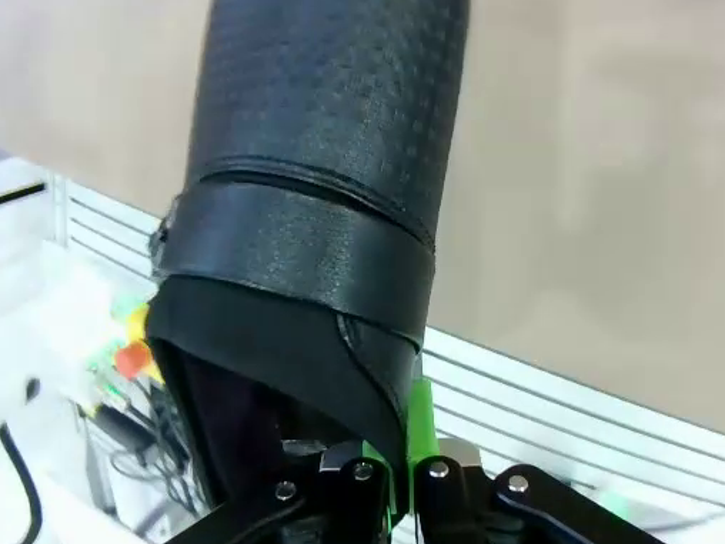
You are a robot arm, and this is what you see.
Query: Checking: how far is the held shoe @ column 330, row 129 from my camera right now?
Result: 10.0 centimetres
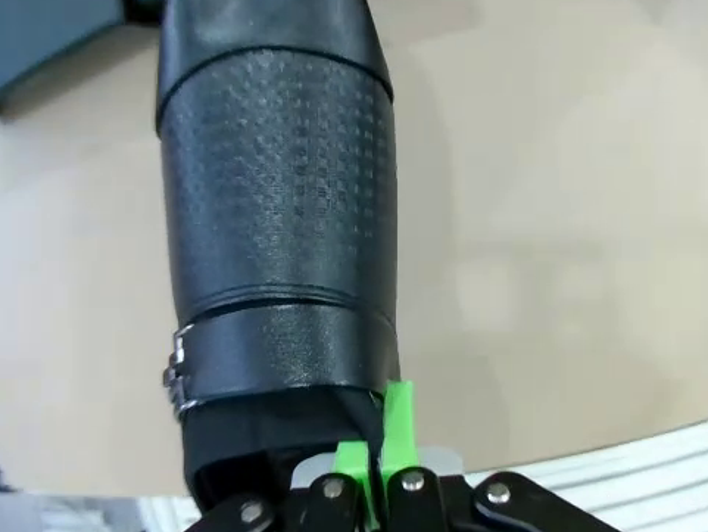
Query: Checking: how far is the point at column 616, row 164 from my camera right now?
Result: 29.9 centimetres
